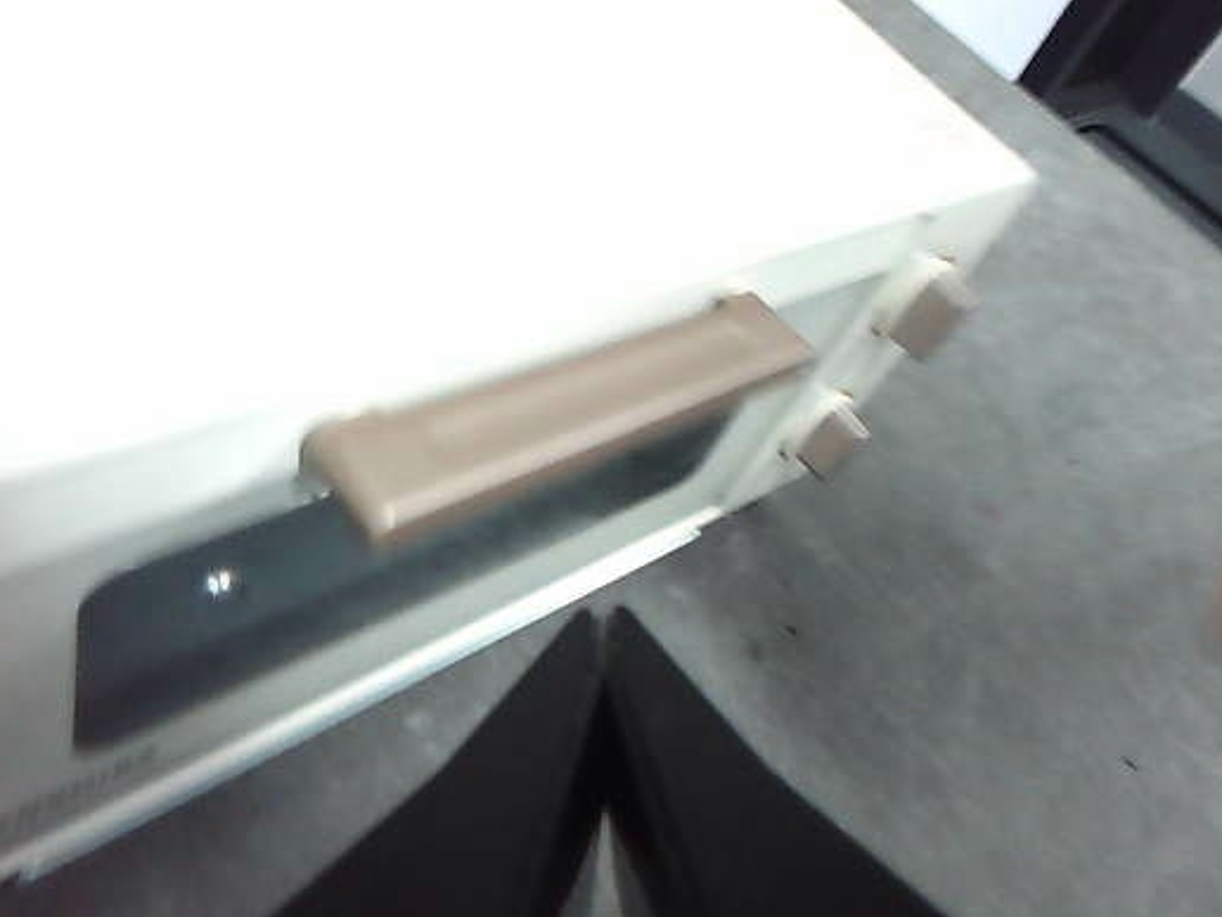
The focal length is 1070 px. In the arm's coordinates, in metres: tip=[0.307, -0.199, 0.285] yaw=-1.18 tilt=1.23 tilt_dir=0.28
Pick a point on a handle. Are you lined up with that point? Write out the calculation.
Handle: at (410, 470)
Where the gripper would land if lowered vertically: (503, 852)
Error right in the picture: about -0.024 m
Error up in the picture: about 0.077 m
Picture right, in the arm's axes = (cos(yaw), sin(yaw)) = (cos(-1.18), sin(-1.18)) = (0.381, -0.925)
Picture up, in the arm's axes = (-sin(yaw), cos(yaw)) = (0.925, 0.381)
Move = error right * picture right + error up * picture up = -0.024 * (0.381, -0.925) + 0.077 * (0.925, 0.381) = (0.062, 0.052) m
Target = tip + move = (0.307, -0.199) + (0.062, 0.052) = (0.369, -0.147) m
Distance to move = sqrt(0.062^2 + 0.052^2) = 0.081 m
Lined up (within 0.02 m)? 0.081 >= 0.02, so no
